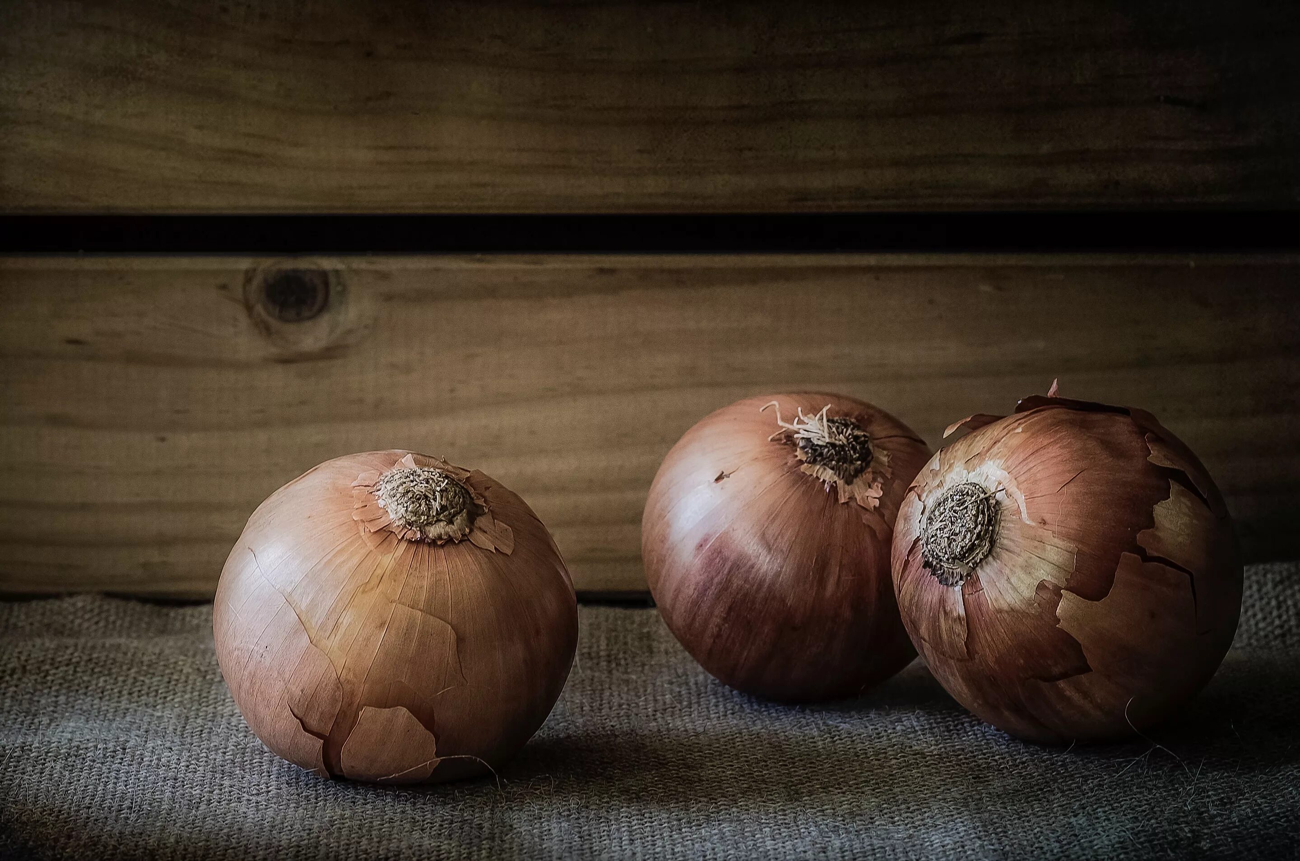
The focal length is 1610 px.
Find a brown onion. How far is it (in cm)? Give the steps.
Position in the image: (394, 621)
Endpoints: (215, 610), (576, 631)
Apparent size = sqrt((576 - 215)**2 + (631 - 610)**2) = 362 px
True size ~ 7.4 cm
Distance = focal length * true size / apparent size = 1610 * 7.4 / 362 = 32.9 cm
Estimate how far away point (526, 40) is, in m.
0.43
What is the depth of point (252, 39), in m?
0.42
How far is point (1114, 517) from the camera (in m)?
0.33
